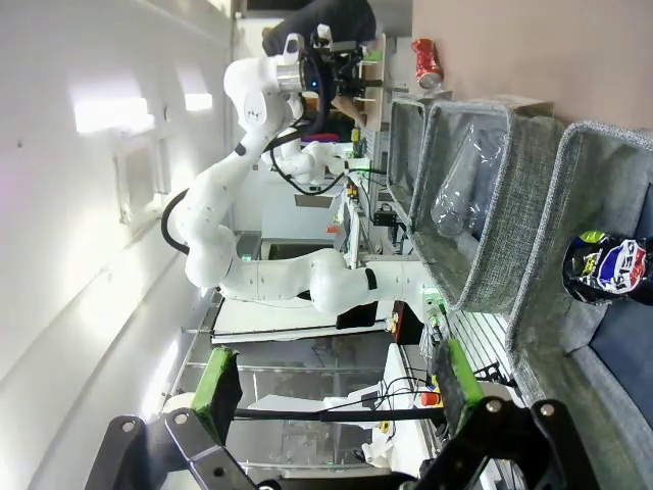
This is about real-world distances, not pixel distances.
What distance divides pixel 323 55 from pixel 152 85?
288.0 cm

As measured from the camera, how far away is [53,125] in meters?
1.649

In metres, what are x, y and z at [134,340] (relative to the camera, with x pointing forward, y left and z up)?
(2.664, 1.570, -0.716)

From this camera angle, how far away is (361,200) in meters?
2.625

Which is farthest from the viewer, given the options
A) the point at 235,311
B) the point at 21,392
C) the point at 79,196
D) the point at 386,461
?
the point at 235,311

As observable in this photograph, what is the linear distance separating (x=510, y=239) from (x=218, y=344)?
12.660 feet

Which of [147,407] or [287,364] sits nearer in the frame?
[147,407]

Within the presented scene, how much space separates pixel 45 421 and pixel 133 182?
1.939 m

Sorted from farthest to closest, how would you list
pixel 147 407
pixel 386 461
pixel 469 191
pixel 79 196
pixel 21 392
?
pixel 147 407
pixel 79 196
pixel 21 392
pixel 386 461
pixel 469 191

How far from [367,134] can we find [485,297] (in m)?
2.263

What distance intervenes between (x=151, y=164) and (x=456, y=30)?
3.038 m

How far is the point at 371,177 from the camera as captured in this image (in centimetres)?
233.0

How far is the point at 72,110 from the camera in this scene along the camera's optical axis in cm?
182.0

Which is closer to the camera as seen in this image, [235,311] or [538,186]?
[538,186]

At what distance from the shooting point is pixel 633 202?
0.225 metres

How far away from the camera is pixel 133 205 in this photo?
2699 millimetres

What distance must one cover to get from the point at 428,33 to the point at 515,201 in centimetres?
65.5

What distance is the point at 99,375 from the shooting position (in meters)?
2.130

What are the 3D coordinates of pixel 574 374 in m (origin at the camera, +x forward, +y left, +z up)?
(0.284, -0.238, -0.117)

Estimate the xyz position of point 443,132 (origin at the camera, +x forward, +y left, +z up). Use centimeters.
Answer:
(56.2, -19.0, 19.7)

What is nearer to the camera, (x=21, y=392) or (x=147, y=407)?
(x=21, y=392)

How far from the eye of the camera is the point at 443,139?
568 mm

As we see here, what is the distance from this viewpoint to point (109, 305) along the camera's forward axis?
2340 mm
